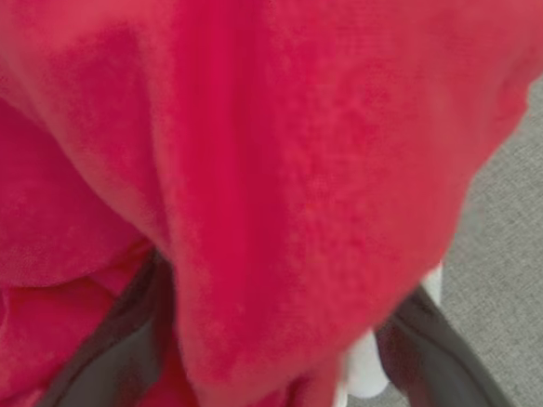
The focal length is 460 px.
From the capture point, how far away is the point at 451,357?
7.6cm

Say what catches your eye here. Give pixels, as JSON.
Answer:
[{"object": "red clothing", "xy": [209, 139]}]

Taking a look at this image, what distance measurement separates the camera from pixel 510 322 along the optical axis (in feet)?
0.58

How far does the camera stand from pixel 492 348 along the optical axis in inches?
6.83

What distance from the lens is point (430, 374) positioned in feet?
0.24

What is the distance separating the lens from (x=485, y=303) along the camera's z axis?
0.592 feet
